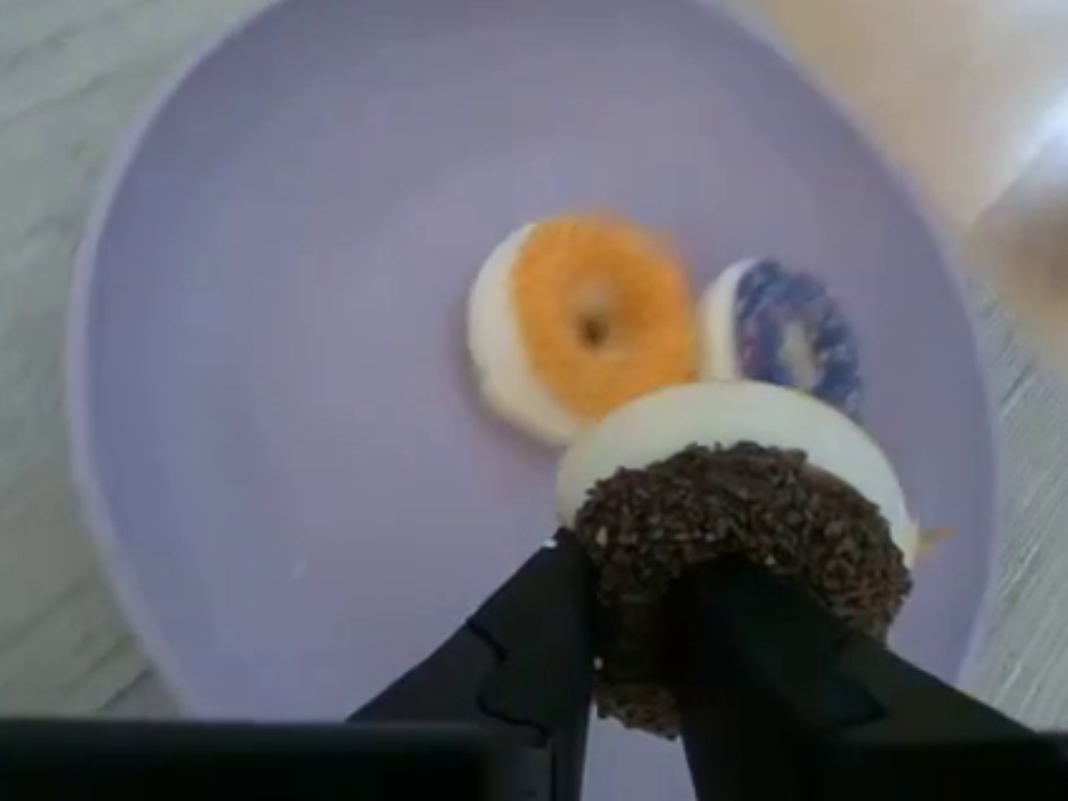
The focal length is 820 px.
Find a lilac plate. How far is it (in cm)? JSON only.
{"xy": [449, 99], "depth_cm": 18.1}
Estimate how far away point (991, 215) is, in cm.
26.5
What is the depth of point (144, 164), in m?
0.138
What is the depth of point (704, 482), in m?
0.091
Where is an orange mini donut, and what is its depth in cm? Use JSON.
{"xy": [583, 338], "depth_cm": 15.9}
